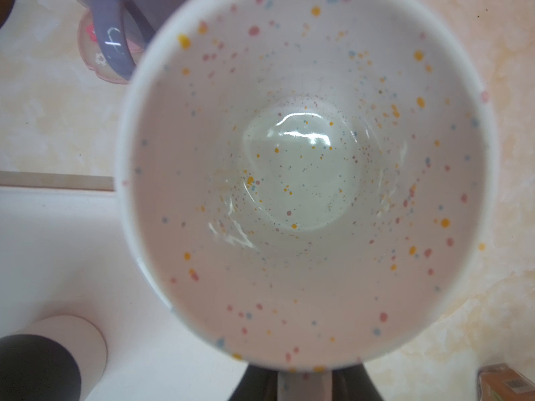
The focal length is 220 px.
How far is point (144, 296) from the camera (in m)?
0.193
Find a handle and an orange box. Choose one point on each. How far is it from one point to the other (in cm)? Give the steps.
Handle: pixel (299, 386), depth ≈ 6.1 cm
Orange box: pixel (504, 385), depth ≈ 21.9 cm
Offset across the image ≈ 23.5 cm
Depth offset = 21.9 − 6.1 = 15.8 cm
Total distance = √(offset across the image² + depth offset²) = √(23.5² + 15.8²) = 28.3 cm
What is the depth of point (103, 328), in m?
0.188
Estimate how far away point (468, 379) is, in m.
0.240
